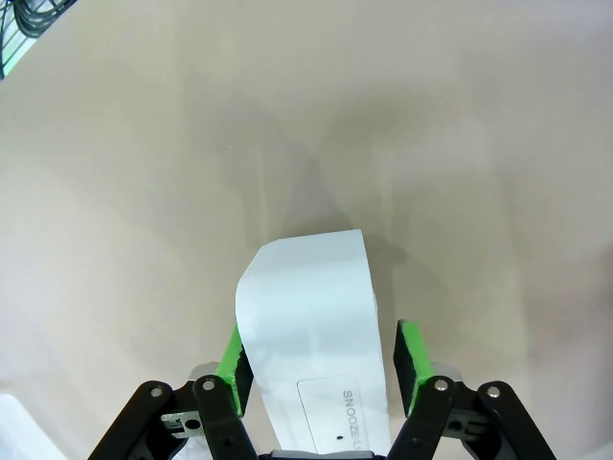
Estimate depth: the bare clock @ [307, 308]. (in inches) about 4.3 in
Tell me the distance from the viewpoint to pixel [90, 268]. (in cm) about 19.9 cm
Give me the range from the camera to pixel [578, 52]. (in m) about 0.124 m
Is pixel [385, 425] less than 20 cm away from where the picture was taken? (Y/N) Y
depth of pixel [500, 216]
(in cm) about 15.7 cm
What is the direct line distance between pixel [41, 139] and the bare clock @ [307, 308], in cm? about 20.8 cm
